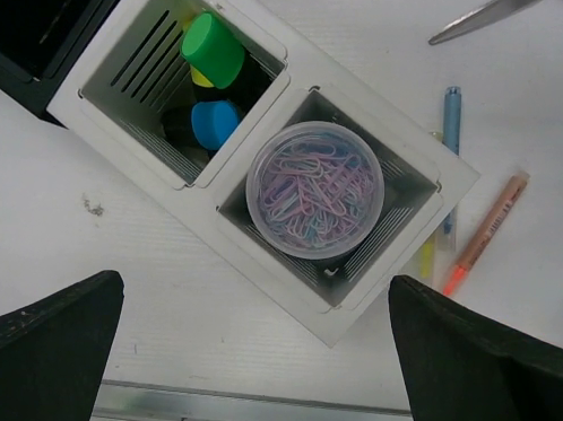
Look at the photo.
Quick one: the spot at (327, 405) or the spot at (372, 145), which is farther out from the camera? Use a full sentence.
Out of the spot at (372, 145) and the spot at (327, 405), the one further from the camera is the spot at (327, 405).
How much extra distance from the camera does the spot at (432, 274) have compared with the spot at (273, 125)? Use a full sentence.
Compared with the spot at (273, 125), the spot at (432, 274) is farther from the lens by 11.8 centimetres.
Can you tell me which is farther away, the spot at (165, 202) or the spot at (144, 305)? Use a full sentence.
Ranking the spot at (165, 202) and the spot at (144, 305) by depth, the farther comes out as the spot at (144, 305).
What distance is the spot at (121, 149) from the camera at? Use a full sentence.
The depth of the spot at (121, 149) is 21.6 centimetres.
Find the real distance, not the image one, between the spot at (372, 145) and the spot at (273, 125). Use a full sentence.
The spot at (273, 125) lies at a distance from the spot at (372, 145) of about 4.8 centimetres.
